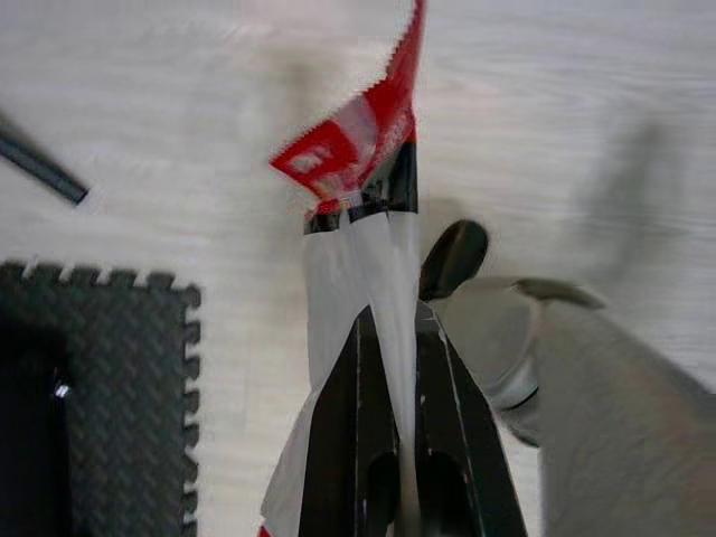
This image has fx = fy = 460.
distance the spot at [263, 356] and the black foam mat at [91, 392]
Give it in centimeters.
23.8 cm
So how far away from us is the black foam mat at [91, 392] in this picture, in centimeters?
62.2 cm
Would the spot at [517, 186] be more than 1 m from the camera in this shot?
No
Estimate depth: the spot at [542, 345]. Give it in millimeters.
246 mm
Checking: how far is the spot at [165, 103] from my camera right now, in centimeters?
59.3 cm
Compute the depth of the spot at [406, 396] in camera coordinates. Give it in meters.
0.071 m
